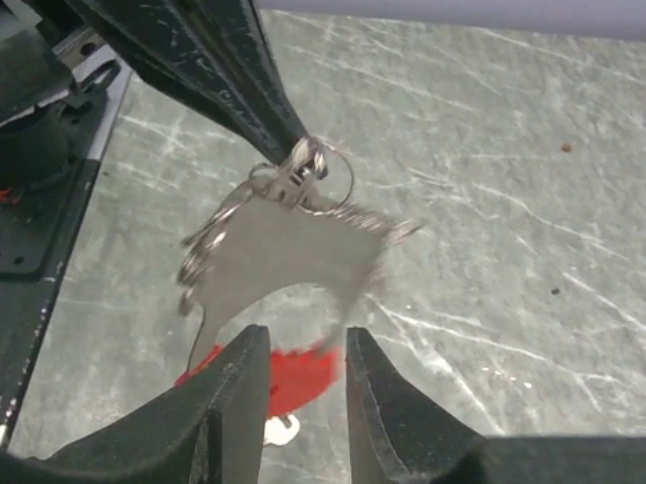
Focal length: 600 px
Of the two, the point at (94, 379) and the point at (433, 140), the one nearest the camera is the point at (94, 379).
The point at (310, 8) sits 674 mm from the camera.
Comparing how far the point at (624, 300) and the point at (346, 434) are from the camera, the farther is the point at (624, 300).
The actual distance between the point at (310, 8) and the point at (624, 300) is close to 449 mm.
